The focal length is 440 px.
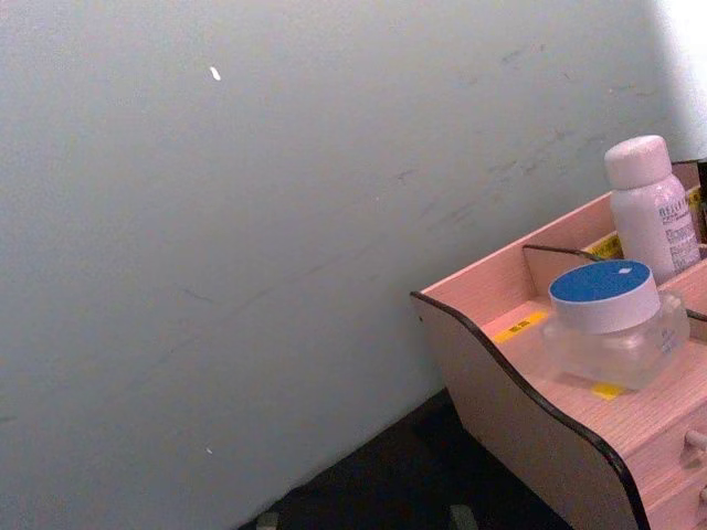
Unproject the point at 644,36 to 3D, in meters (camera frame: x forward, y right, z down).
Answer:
(0.454, 0.304, -0.233)

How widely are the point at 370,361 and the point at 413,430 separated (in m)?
0.08

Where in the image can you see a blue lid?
(608, 320)

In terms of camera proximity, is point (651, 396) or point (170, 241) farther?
point (170, 241)

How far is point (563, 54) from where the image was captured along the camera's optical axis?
0.42 meters

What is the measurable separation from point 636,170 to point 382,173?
19.9 cm

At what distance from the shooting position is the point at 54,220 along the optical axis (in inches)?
12.34

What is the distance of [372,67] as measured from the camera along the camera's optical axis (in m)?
0.37

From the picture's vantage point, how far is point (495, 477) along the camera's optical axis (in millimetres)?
369

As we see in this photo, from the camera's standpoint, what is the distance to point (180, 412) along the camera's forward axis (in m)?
0.38

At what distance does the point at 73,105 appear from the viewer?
11.84 inches

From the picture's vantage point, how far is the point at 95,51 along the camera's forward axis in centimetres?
29.7

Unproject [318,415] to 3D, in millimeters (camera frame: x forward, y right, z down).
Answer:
(428, -36, 155)

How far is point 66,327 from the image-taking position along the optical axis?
33.3cm

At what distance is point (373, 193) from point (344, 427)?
0.24 metres

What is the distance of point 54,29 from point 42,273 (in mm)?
170

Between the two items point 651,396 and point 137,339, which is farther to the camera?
point 137,339

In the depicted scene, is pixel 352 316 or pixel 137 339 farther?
pixel 352 316
